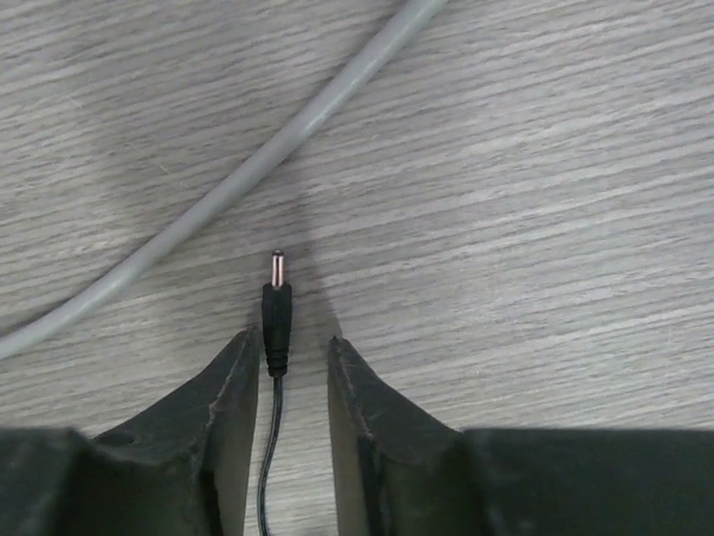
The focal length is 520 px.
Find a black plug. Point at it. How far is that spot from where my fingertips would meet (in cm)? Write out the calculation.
Where the fingertips would meet: pixel (291, 346), depth ≈ 14.9 cm
Black plug: pixel (276, 293), depth ≈ 14.2 cm
Forward = object depth - fingertip depth = 14.2 - 14.9 = -0.7 cm
Right of the fingertips ≈ -0.4 cm
Down from the fingertips ≈ -1.6 cm
Straight-line distance = √(forward² + right² + down²) = √((-0.7)² + (-0.4)² + (-1.6)²) = 1.8 cm
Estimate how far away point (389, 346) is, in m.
0.15
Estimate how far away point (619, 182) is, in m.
0.14
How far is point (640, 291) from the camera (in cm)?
14.4
